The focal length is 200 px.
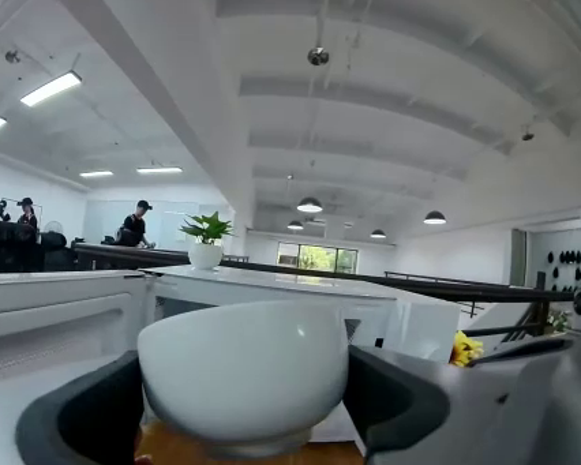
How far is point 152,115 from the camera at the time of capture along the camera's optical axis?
273.9cm

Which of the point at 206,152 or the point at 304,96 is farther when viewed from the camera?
the point at 304,96

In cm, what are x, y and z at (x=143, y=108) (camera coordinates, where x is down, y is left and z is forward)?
(-209.3, 221.8, 254.2)

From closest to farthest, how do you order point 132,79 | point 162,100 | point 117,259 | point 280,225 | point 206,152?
point 117,259 < point 132,79 < point 162,100 < point 206,152 < point 280,225

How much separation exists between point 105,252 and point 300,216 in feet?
18.845

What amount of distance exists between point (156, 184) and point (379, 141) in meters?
5.256

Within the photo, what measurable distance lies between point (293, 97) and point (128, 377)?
3.692 m

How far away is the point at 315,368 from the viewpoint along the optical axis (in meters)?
0.061

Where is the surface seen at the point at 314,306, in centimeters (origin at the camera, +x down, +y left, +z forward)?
(2.5, -0.9, 6.8)

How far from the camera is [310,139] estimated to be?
13.958 ft

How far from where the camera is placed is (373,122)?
142.47 inches

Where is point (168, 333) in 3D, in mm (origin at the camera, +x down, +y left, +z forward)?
(32, 38, 53)

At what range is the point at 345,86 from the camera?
2.951m

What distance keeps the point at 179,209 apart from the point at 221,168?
2438mm

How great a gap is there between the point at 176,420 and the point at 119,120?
4431 millimetres

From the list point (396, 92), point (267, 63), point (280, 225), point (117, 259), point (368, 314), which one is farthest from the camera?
point (280, 225)

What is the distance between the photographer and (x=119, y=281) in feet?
0.552

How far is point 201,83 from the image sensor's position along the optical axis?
1.681 metres

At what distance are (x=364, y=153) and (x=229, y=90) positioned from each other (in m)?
3.166

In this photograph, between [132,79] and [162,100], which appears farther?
[162,100]

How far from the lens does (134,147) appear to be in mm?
3461

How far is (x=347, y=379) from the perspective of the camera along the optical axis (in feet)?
0.249
